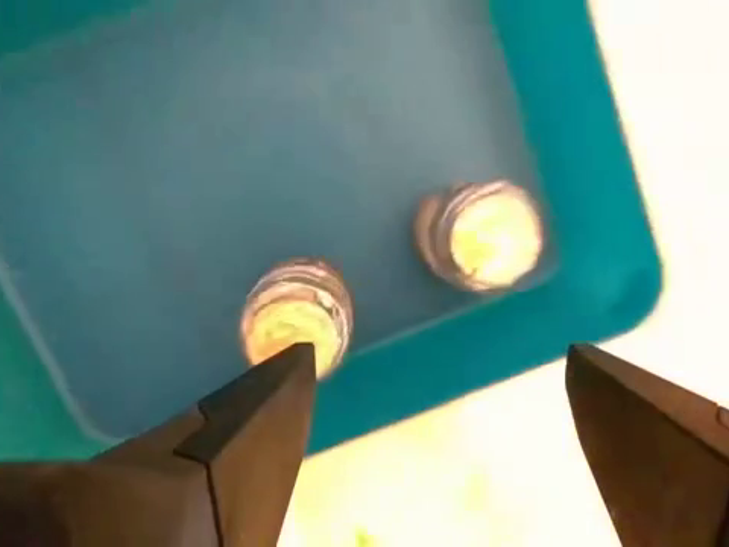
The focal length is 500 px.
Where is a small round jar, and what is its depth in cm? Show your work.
Position in the image: (477, 221)
Edges: (473, 184), (486, 290)
Size in the image = sqrt((486 - 473)**2 + (290 - 184)**2) = 107 px
Actual size ~ 3.7 cm
Depth = focal length * actual size / size in the image = 500 * 3.7 / 107 = 17.3 cm
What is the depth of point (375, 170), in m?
0.220
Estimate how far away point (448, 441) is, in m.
0.245
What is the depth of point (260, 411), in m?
0.072
